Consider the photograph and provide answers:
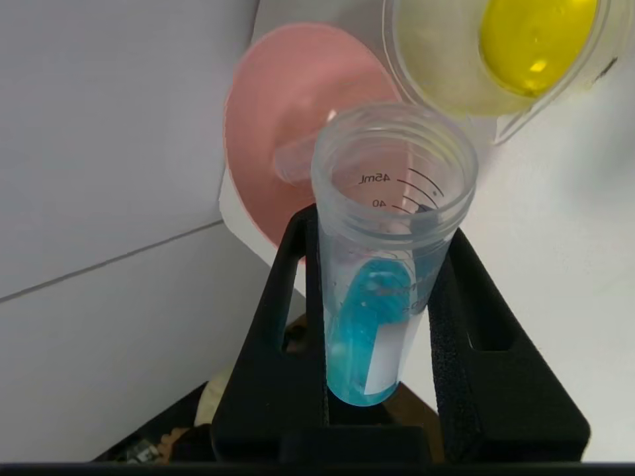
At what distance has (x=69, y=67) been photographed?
265 millimetres

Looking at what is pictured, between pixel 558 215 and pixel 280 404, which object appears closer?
pixel 280 404

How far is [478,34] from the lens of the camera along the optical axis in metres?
0.248

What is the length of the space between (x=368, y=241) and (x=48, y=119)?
268 millimetres

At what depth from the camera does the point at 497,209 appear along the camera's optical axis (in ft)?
0.919

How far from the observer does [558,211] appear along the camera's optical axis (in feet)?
0.841

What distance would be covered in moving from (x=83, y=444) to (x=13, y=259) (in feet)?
1.039

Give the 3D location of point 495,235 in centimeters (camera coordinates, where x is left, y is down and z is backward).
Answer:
(-12.2, -0.2, -28.6)

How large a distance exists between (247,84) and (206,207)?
0.618ft

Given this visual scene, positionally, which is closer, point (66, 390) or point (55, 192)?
point (55, 192)

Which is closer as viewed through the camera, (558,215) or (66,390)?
(558,215)

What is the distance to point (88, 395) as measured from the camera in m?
0.478

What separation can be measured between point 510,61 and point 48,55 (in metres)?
0.269

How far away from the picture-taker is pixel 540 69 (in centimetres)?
23.2

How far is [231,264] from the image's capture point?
560 millimetres

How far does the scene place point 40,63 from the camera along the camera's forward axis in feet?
0.829

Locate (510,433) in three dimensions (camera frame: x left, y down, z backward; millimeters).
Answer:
(-29, 29, -62)
